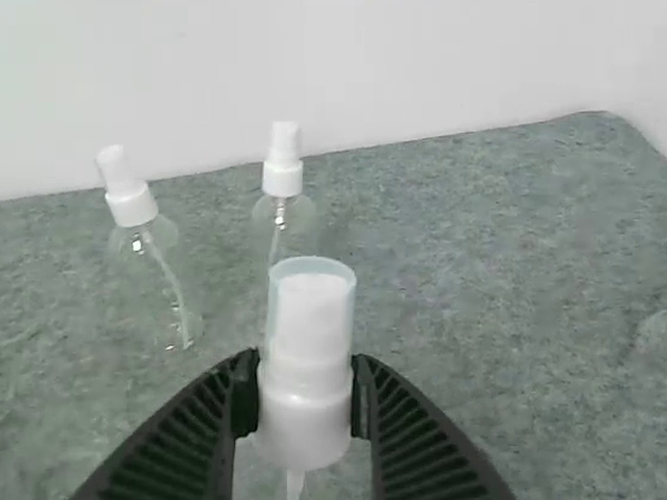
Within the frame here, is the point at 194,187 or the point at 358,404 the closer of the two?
the point at 358,404

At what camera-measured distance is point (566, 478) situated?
277 millimetres

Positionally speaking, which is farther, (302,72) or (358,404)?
(302,72)

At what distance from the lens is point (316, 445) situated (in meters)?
0.121

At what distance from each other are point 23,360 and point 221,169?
199 mm

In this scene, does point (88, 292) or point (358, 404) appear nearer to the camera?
point (358, 404)

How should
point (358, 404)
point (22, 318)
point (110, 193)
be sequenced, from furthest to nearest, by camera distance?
point (22, 318) > point (110, 193) > point (358, 404)

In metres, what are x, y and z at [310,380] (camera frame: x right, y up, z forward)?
(-0.005, -0.028, 0.116)

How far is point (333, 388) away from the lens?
0.118 m

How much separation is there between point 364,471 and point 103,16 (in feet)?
1.095

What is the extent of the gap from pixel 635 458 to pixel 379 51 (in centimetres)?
32.9

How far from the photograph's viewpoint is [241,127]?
1.477 ft

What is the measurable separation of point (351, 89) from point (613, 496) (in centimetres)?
33.6

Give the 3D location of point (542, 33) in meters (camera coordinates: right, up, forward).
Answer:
(0.176, 0.183, 0.467)

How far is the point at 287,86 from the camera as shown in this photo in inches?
17.16

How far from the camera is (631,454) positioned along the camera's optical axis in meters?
0.288

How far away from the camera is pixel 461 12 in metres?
0.435

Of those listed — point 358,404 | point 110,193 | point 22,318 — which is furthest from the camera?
point 22,318

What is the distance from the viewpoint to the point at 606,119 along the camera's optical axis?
1.599 ft

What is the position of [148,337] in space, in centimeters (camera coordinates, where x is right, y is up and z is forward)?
(-11.4, -5.4, 33.3)

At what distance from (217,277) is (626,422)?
25.6 cm

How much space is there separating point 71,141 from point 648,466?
43.7cm

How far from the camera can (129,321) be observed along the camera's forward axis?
1.136 ft
